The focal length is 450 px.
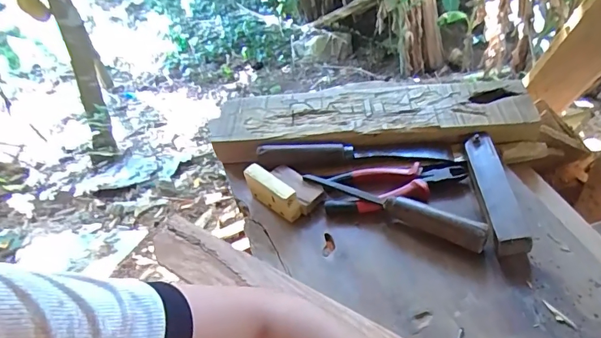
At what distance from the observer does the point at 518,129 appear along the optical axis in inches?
23.36

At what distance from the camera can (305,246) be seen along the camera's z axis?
1.764ft

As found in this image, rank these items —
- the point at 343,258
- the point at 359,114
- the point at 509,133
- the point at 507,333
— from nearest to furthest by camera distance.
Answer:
the point at 507,333, the point at 343,258, the point at 509,133, the point at 359,114

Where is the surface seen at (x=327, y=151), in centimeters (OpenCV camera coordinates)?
(4.0, -2.3, 62.1)

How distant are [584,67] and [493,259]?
1.936 feet

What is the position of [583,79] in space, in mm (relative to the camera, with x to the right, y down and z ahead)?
(593, -190, 874)

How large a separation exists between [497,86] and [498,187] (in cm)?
20.1

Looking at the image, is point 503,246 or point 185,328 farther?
point 503,246

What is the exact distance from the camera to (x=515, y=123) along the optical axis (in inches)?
23.35

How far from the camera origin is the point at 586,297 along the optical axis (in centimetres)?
42.1

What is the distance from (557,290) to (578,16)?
53.6 cm

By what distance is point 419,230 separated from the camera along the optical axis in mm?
515

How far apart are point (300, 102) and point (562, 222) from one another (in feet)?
1.340

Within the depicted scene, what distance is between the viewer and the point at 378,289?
47.4 cm

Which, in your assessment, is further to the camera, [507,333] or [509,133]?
[509,133]

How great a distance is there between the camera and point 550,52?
80.9cm

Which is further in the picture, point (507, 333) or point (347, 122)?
point (347, 122)

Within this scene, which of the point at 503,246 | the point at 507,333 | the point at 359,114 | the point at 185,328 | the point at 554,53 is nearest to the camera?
the point at 185,328

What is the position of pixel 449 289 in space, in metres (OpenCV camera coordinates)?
(0.162, 0.130, 0.456)

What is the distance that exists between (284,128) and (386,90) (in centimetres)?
17.0

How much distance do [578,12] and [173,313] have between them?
2.580 ft

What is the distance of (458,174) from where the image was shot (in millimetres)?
568

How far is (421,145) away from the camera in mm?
618
